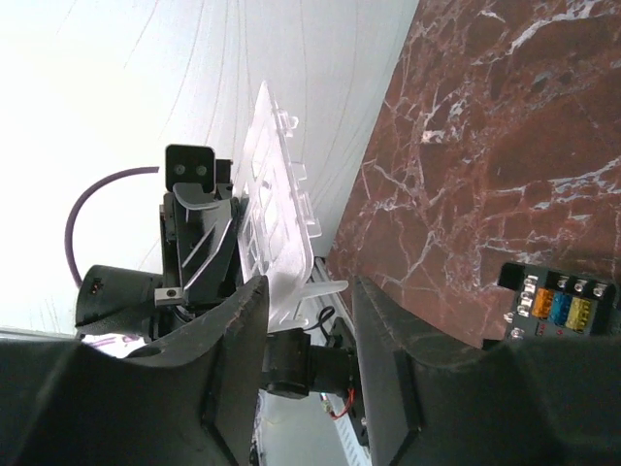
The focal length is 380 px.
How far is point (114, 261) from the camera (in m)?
0.72
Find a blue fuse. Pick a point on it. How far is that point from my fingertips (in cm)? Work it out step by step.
Where the fingertips would meet: at (298, 282), depth ~ 14.9 cm
Blue fuse: at (561, 301), depth ~ 24.3 cm
Forward = object depth - fingertip depth = 24.3 - 14.9 = 9.4 cm
Right of the fingertips ~ 16.5 cm
Down from the fingertips ~ 2.4 cm
Total distance = sqrt(forward**2 + right**2 + down**2) = sqrt(9.4**2 + 16.5**2 + 2.4**2) = 19.1 cm
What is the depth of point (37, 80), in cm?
58.4
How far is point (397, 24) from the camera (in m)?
0.66
